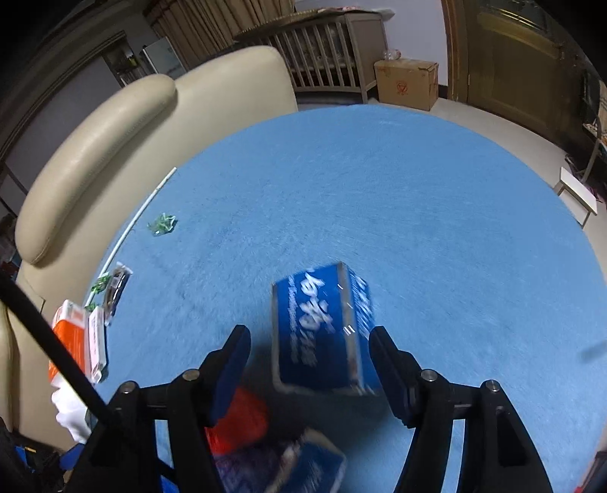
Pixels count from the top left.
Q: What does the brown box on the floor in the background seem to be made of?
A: It seems to be made of cardboard.
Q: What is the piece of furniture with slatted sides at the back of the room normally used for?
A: A baby sleeping in it
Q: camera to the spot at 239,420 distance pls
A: 0.127 m
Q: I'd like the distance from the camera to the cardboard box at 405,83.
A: 1.207 m
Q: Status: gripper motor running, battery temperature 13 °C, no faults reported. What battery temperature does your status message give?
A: The status message gives a battery temperature of 13 °C.
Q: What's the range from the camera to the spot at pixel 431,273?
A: 0.170 m
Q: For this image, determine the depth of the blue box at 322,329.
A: 0.141 m
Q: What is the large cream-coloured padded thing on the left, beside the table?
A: A sofa or padded seat
